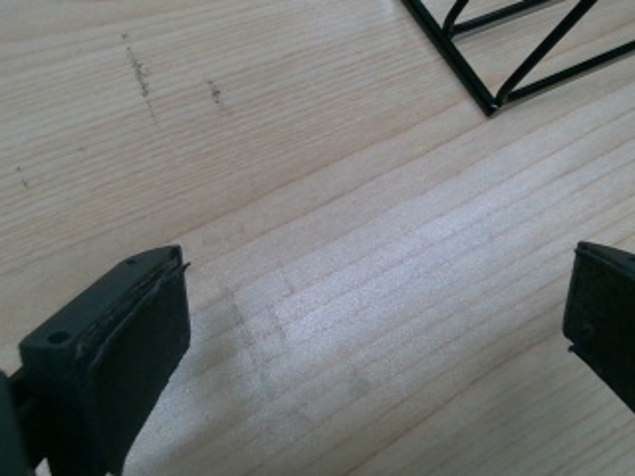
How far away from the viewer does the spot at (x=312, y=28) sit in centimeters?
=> Approx. 15.6 centimetres.
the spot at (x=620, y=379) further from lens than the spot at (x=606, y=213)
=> No.
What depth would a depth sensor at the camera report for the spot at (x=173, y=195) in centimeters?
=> Approx. 13.4 centimetres.
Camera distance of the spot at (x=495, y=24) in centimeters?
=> Approx. 15.5 centimetres.
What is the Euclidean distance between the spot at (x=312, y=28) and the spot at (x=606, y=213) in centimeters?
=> Approx. 11.6 centimetres.
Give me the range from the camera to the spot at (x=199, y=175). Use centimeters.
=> Approx. 13.6 centimetres.
